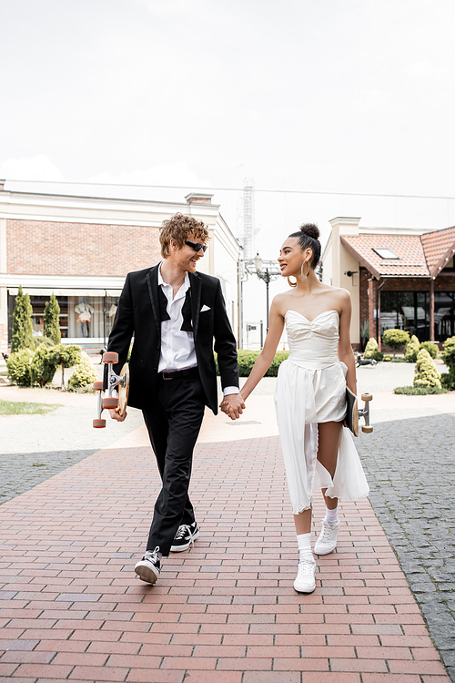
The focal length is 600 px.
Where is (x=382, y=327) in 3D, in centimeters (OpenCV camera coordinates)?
(746, -68, 2862)

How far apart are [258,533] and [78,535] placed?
1.23 m

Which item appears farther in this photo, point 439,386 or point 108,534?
point 439,386

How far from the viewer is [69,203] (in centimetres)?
2727

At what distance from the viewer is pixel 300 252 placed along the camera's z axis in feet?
11.1

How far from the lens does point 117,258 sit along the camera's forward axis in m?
28.0

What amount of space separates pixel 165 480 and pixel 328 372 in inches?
42.4

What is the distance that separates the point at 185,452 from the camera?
128 inches

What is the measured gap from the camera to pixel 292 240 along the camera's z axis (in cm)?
339

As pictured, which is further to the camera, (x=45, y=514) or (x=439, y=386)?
(x=439, y=386)

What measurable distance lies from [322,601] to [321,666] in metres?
0.62

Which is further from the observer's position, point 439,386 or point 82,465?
point 439,386

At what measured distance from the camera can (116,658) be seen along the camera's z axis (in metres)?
2.44

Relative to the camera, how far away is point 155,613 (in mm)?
2859

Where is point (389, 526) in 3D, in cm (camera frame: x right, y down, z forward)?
(113, 129, 415)

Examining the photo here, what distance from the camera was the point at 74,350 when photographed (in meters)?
13.7

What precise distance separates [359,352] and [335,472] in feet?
83.4

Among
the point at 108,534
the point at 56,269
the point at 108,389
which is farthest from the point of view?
the point at 56,269

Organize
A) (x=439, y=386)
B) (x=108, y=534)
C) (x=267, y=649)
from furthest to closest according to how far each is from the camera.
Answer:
(x=439, y=386), (x=108, y=534), (x=267, y=649)

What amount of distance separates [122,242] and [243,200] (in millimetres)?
10260

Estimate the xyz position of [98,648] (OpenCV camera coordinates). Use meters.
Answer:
(-0.55, 1.30, 2.52)

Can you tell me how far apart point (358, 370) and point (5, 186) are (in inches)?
705

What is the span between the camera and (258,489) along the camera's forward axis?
5316 mm
